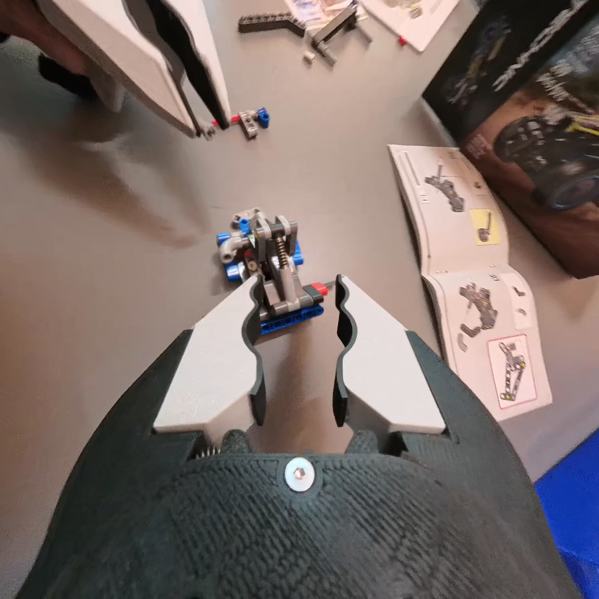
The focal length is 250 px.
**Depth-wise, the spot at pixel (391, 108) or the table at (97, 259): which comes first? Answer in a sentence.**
Of the two, the spot at pixel (391, 108) and the table at (97, 259), the one nearest the camera is the table at (97, 259).

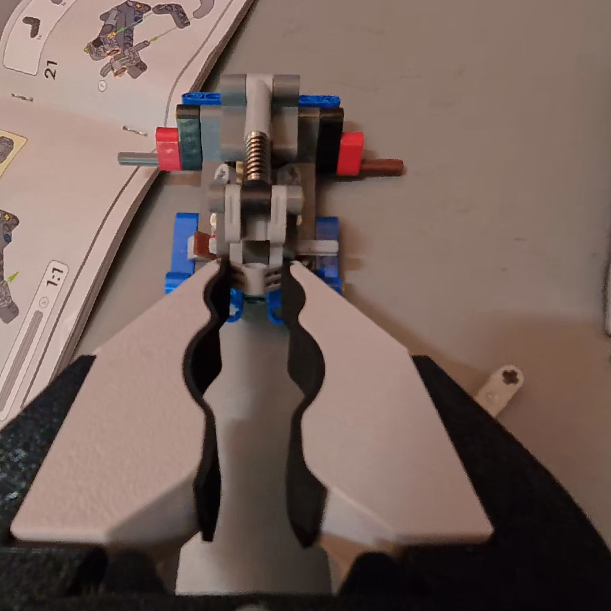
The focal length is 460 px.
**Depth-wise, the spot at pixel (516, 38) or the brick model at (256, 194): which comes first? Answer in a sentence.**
Of the two, the spot at pixel (516, 38) and the brick model at (256, 194), the one nearest the camera is the brick model at (256, 194).

